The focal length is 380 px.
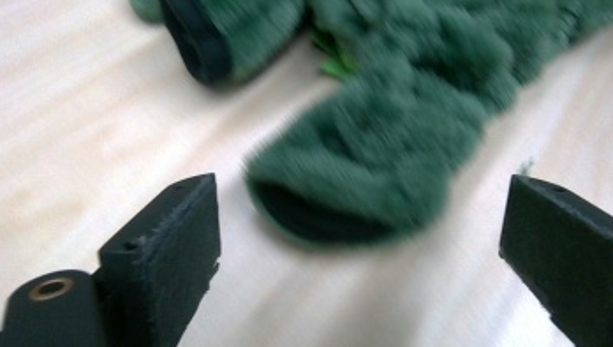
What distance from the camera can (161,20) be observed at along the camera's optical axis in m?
0.20

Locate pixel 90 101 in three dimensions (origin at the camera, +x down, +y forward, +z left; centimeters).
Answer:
(-3.2, 17.5, 9.6)

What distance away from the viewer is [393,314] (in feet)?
0.42

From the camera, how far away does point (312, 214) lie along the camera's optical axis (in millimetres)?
127

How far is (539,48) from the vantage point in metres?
0.15

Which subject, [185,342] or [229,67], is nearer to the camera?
[185,342]

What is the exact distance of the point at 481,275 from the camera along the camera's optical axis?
0.13 metres

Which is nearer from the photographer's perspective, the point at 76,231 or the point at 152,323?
the point at 152,323

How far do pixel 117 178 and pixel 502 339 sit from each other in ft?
0.50

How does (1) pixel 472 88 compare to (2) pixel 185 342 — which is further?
(1) pixel 472 88

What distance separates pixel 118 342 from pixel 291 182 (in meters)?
0.07

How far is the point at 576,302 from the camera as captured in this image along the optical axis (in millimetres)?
70

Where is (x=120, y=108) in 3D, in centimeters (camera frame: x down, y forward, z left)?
(-2.9, 17.3, 8.2)

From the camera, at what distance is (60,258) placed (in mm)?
138

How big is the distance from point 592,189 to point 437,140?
0.255 feet

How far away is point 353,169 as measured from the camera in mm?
125

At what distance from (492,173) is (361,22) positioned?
0.277 feet

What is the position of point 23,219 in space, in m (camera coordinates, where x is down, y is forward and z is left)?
(0.017, 0.146, 0.104)

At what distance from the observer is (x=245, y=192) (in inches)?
5.96

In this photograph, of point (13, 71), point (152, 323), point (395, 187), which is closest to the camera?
point (152, 323)

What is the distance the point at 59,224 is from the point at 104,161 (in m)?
0.03

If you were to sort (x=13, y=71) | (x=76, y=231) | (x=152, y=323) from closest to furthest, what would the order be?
(x=152, y=323) → (x=76, y=231) → (x=13, y=71)

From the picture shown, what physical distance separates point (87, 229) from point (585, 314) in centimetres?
15.2
